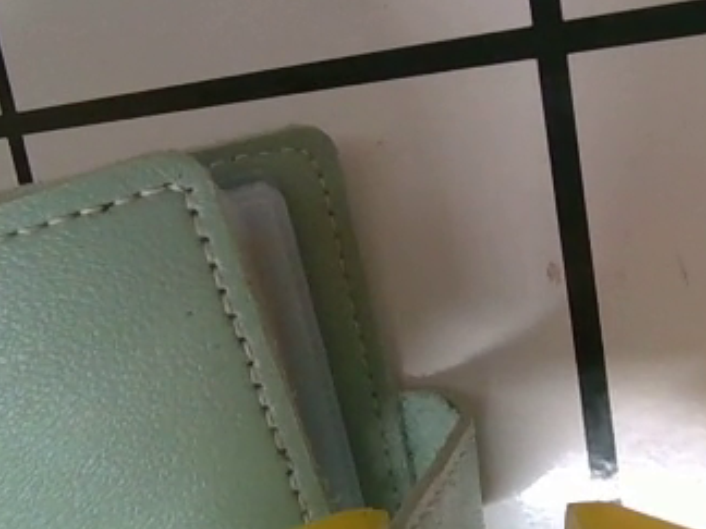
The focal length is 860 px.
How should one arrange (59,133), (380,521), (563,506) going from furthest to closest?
(59,133), (563,506), (380,521)

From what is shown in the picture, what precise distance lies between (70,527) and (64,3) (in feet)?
0.273

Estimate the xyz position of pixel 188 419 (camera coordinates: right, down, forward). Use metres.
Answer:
(-0.018, 0.017, 0.098)

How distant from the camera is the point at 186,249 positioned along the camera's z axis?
9.1cm

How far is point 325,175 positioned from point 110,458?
0.047m

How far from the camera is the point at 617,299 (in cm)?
10.6

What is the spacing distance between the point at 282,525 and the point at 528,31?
6.6 centimetres

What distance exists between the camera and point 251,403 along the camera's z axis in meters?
0.098

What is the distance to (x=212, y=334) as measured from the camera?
3.72 inches

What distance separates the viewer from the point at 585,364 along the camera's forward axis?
0.111 metres

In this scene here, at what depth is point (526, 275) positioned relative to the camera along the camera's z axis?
11.2cm

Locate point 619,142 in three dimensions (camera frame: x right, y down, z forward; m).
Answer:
(0.032, -0.015, 0.101)

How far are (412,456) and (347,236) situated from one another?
3.5 centimetres

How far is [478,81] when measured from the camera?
10.8 cm

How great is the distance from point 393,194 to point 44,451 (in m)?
0.053

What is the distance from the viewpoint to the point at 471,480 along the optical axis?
0.117 meters

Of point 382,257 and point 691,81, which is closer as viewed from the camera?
point 691,81

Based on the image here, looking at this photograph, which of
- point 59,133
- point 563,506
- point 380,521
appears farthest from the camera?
point 59,133

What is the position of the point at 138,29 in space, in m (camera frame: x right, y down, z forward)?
(-0.033, -0.036, 0.136)

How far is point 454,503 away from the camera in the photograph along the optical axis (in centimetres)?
10.8

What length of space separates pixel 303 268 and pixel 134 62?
0.152ft

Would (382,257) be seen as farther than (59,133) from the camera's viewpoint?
No

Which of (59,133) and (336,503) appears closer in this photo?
(336,503)
